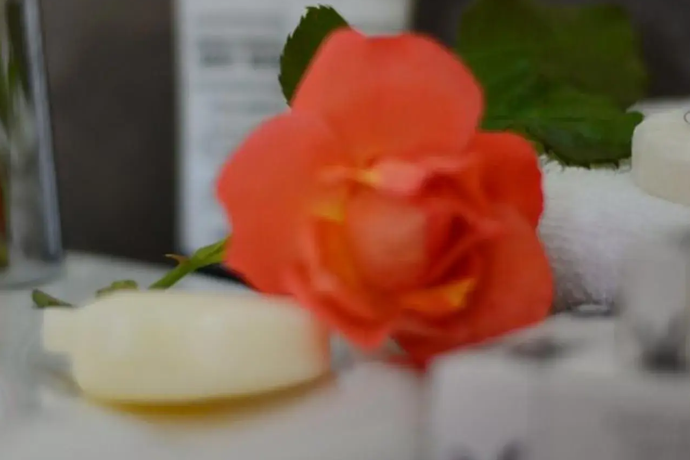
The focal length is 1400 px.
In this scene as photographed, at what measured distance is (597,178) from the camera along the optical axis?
1.35 ft

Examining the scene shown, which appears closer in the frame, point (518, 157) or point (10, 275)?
point (518, 157)

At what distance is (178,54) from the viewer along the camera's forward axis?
0.59 m

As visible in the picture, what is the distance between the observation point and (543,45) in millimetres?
507

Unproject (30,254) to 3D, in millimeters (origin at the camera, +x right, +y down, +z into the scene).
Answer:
(-115, 9, 511)

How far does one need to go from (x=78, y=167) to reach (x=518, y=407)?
1.19ft

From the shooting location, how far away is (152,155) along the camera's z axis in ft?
2.00

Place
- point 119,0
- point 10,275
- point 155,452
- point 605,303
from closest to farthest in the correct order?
1. point 155,452
2. point 605,303
3. point 10,275
4. point 119,0

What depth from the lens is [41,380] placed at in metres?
0.40

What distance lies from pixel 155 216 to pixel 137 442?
0.30m

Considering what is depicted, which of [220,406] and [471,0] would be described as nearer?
[220,406]

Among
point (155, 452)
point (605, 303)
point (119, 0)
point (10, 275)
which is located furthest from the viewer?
point (119, 0)

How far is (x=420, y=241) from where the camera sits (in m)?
0.34

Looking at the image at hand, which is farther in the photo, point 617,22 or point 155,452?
point 617,22

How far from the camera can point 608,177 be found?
413mm

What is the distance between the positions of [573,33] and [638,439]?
0.83 feet

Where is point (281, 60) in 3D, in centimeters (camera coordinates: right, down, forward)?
(-2, -5, 43)

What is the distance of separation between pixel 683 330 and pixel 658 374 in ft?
0.03

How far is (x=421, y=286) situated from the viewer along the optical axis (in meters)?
0.34

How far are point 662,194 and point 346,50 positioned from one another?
100 mm

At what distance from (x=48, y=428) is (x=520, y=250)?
4.9 inches

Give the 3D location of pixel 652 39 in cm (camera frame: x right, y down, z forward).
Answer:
(12, -7, 54)

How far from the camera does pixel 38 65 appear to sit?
51 cm
